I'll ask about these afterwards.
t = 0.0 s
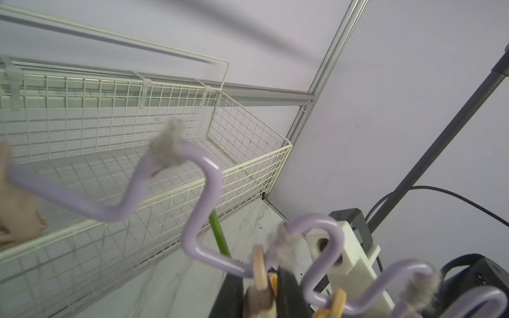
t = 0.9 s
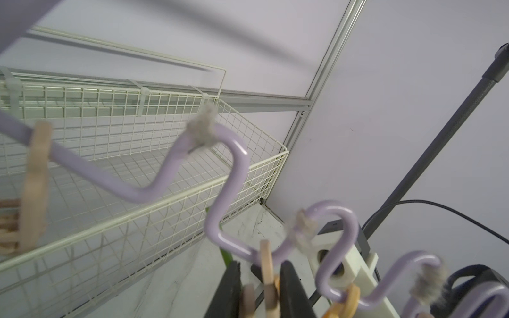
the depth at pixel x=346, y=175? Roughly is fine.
about 0.68 meters
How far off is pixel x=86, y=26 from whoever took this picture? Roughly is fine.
about 0.20 meters
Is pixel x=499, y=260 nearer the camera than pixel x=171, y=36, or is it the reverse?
pixel x=171, y=36
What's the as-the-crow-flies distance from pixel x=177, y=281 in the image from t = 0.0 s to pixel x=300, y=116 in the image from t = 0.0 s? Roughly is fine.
about 0.56 meters
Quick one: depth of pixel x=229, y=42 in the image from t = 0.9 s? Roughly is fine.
about 0.34 meters
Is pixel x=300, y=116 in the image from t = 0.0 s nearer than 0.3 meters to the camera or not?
no
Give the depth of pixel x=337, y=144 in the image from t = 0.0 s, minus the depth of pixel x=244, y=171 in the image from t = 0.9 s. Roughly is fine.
0.60 meters
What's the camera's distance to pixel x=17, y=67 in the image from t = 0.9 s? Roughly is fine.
about 0.19 meters
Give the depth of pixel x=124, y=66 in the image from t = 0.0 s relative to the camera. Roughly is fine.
about 0.25 meters
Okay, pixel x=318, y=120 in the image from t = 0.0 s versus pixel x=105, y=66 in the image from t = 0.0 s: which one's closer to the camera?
pixel x=105, y=66 in the image from t = 0.0 s
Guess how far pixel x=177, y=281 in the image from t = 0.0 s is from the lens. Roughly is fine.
about 0.49 meters
